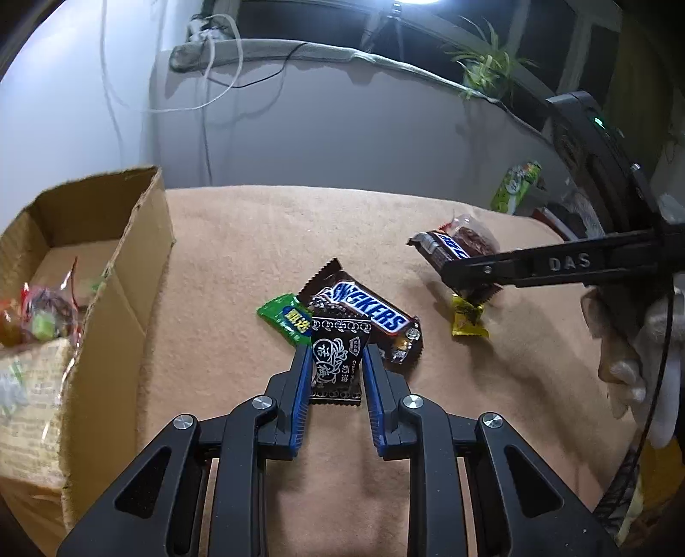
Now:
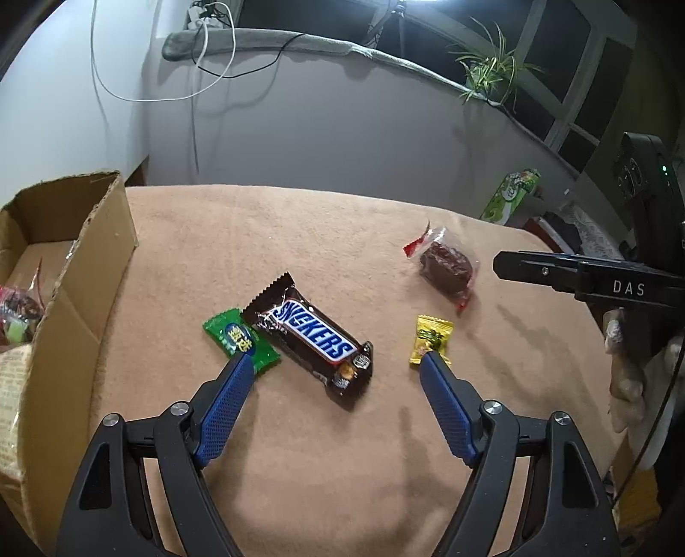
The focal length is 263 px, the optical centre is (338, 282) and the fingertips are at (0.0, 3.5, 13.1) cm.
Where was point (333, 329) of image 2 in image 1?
[386, 305]
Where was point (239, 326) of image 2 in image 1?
[295, 309]
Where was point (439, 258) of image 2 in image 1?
[467, 241]
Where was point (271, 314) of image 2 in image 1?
[326, 296]
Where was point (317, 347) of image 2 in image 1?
[375, 321]
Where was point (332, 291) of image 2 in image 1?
[375, 275]
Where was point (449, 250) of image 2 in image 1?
[476, 233]
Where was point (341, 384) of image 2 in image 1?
[398, 355]
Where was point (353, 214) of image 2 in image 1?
[380, 208]
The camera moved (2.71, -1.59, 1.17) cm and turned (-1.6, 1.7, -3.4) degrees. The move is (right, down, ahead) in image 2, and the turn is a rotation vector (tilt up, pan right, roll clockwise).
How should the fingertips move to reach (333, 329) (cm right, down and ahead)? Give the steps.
In image 1: (386, 305)
Lens distortion: small
Corrected for the turn = (386, 305) rotated by (1.6, -1.7, 3.4) degrees = (377, 300)
Disparity in x = 377 − 333 = 44 px
Pixels from centre = 377 − 338 = 39 px
Depth = (focal length × move right − pixels from centre × move ahead) / disparity = (263 × 2.71 − 39 × 1.17) / 44 = (712.73 − 45.63) / 44 = 667.1 / 44 = 15.2 cm
Right of the camera = (x − centre x) × depth / focal length = (333 − 338) × 15.2 / 263 = -0.3 cm
Down from the camera = (y − centre y) × depth / focal length = (329 − 282) × 15.2 / 263 = 2.7 cm
Offset = (right, down, depth) − fingertips = (-0.3, 2.7, 15.2) − (0.0, 3.5, 13.1) = (-0.3, -0.8, 2.1) cm
Between the fingers? no
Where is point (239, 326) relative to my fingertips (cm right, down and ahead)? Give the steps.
In image 1: (295, 309)
Lens distortion: too large to triangulate
Estimated depth ≈ 14.6 cm
Right of the camera ≈ -5.9 cm
Down from the camera ≈ 2.6 cm
Offset = (right, down, depth) − fingertips = (-5.9, 2.6, 14.6) − (0.0, 3.5, 13.1) = (-5.9, -0.9, 1.5) cm
Between the fingers? no
